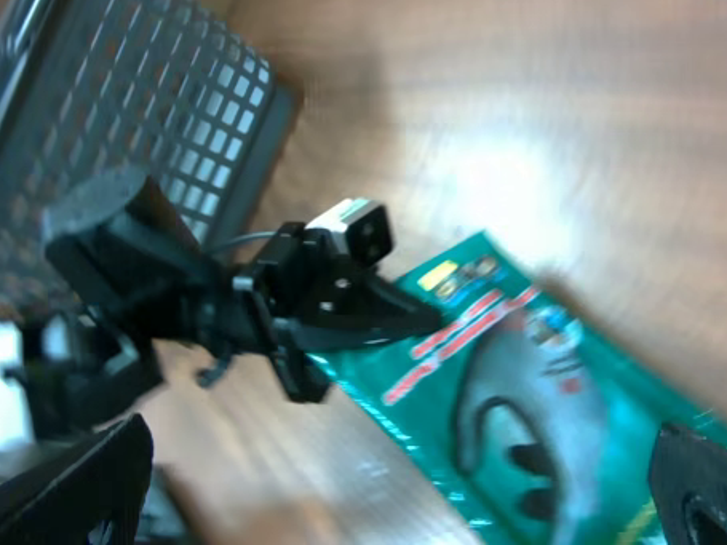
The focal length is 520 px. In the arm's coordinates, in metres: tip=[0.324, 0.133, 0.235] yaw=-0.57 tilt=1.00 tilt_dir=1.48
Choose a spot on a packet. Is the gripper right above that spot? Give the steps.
Packet: pixel (521, 409)
Where the gripper would land: (672, 470)
Error right in the picture ≈ -0.057 m
Error up in the picture ≈ 0.030 m
Picture right, in the arm's axes = (cos(yaw), sin(yaw)) = (cos(-0.57), sin(-0.57)) = (0.842, -0.540)
Picture up, in the arm's axes = (-sin(yaw), cos(yaw)) = (0.540, 0.842)
Move = error right * picture right + error up * picture up = -0.057 * (0.842, -0.540) + 0.030 * (0.540, 0.842) = (-0.032, 0.056) m
Goal = tip + move = (0.324, 0.133) + (-0.032, 0.056) = (0.292, 0.189) m
Distance to move = sqrt((-0.032)^2 + 0.056^2) = 0.064 m
Lined up (within 0.02 m)? 0.064 >= 0.02, so no
